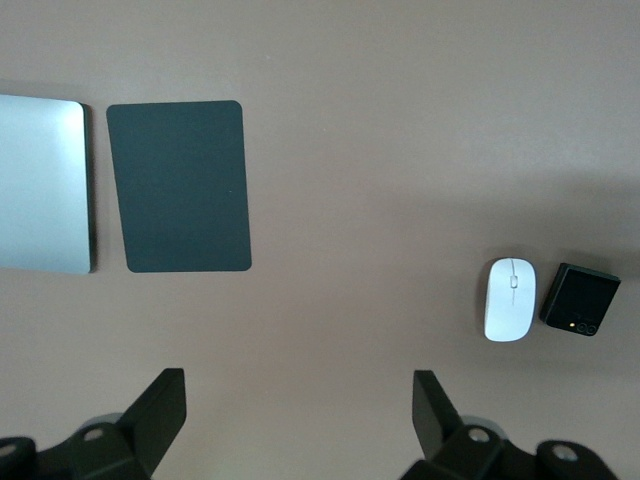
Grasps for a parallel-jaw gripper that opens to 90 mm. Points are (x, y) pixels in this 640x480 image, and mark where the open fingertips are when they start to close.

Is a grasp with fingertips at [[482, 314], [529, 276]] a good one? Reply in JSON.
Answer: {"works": false, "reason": "too_narrow"}

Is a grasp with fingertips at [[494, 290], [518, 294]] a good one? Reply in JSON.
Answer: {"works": false, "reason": "too_narrow"}

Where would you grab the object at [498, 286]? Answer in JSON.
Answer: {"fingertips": [[474, 299], [536, 298]]}

